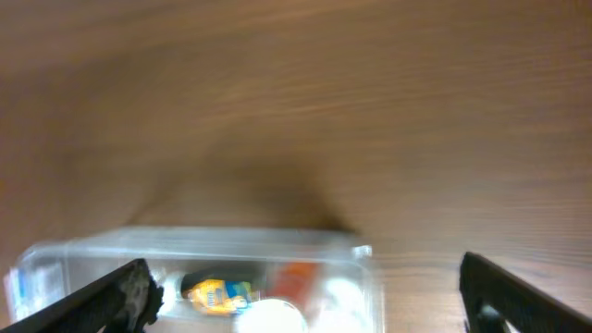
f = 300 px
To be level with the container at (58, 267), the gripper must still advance 0.22m.
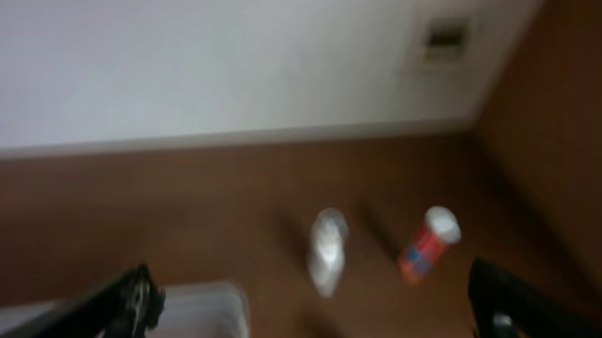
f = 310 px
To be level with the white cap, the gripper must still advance 0.25m.
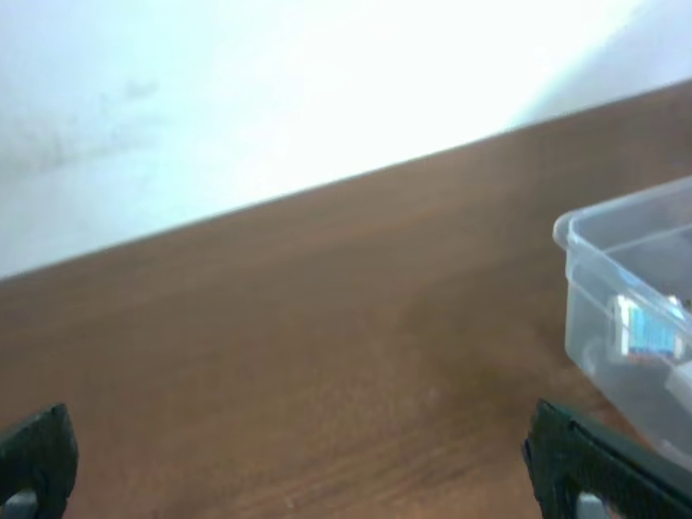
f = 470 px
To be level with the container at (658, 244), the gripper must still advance 0.20m.
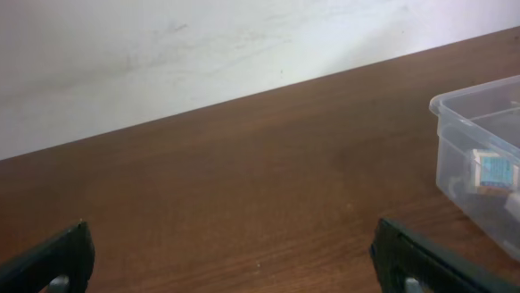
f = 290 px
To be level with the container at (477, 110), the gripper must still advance 0.19m.
